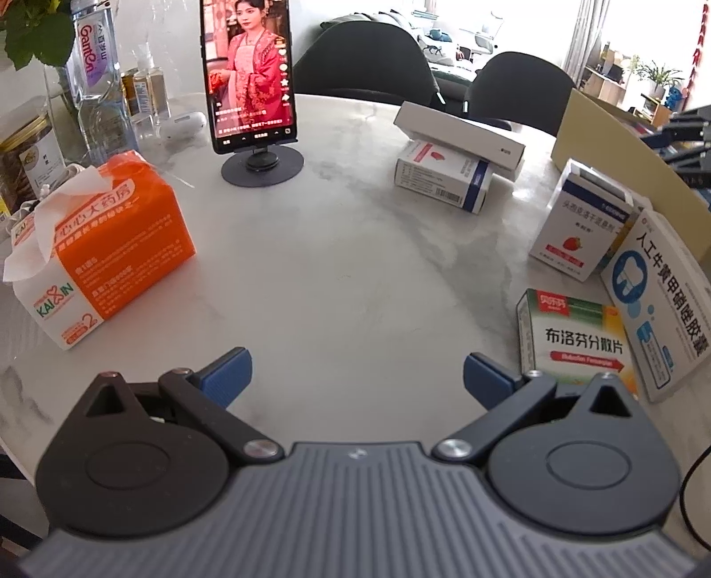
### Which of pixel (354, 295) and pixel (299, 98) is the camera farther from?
pixel (299, 98)

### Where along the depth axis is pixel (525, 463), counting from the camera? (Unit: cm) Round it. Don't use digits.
five centimetres

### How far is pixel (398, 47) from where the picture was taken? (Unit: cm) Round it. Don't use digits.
eighty-eight centimetres

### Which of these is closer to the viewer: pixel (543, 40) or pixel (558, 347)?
pixel (558, 347)

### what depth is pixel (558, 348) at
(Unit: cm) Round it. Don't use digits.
seventeen centimetres

